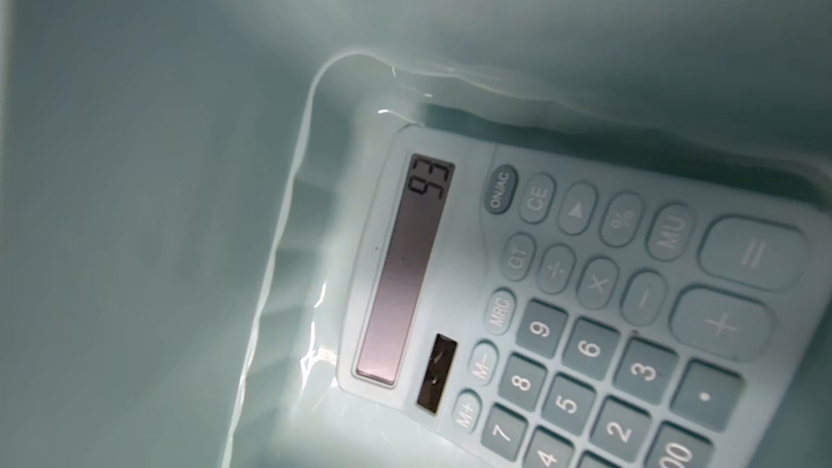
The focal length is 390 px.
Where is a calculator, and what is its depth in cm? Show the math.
Location: (585, 310)
Opposite edges: (493, 466), (635, 169)
Apparent span = √((635 - 493)² + (466 - 169)²) = 329 px
Actual span ≈ 11.9 cm
Distance = focal length × actual span / apparent span = 390 × 11.9 / 329 = 14.1 cm
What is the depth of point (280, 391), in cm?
20.8
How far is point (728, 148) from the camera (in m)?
0.12
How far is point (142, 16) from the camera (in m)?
0.09
